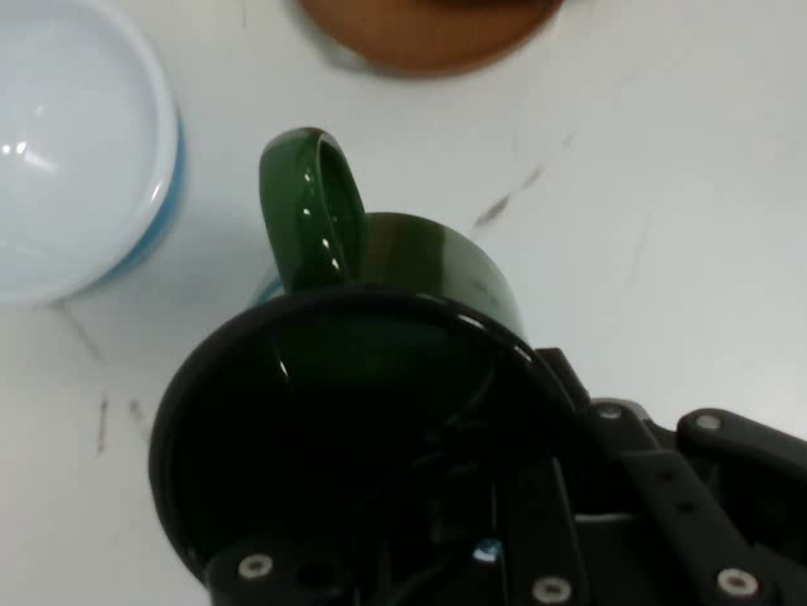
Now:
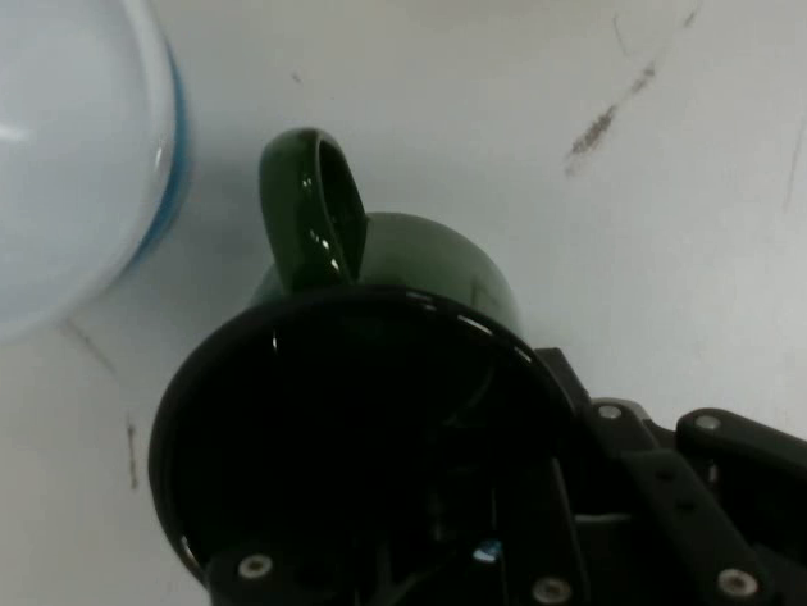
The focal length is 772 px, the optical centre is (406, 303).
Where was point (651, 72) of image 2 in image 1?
[537, 174]
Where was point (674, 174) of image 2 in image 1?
[548, 251]
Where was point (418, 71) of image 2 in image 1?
[366, 152]
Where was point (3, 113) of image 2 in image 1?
[44, 144]
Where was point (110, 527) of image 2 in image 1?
[69, 484]
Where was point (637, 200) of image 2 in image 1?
[519, 266]
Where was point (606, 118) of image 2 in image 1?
[502, 203]
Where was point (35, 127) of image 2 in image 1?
[67, 158]
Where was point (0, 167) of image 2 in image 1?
[34, 184]
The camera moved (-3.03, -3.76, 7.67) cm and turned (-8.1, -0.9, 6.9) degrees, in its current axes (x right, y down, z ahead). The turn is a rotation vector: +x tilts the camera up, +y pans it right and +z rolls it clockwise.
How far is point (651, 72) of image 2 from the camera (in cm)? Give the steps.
Match in image 1: (537, 174)
Lens distortion: small
Without the rotation = (537, 174) rotated by (8.1, 0.9, -6.9) degrees = (531, 42)
Disparity in x = 531 − 651 = -120 px
Pixels from centre = 531 − 406 = 125 px
Depth = (focal length × move right − pixels from centre × move ahead) / disparity = (772 × (-3.03) − 125 × 7.67) / (-120) = (-2339.16 − 958.75) / (-120) = -3297.91 / (-120) = 27.5 cm
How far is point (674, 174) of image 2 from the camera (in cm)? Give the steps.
Match in image 1: (548, 251)
Lens distortion: small
Without the rotation = (548, 251) rotated by (8.1, 0.9, -6.9) degrees = (550, 121)
Disparity in x = 550 − 674 = -124 px
Pixels from centre = 550 − 406 = 144 px
Depth = (focal length × move right − pixels from centre × move ahead) / disparity = (772 × (-3.03) − 144 × 7.67) / (-124) = (-2339.16 − 1104.48) / (-124) = -3443.64 / (-124) = 27.8 cm
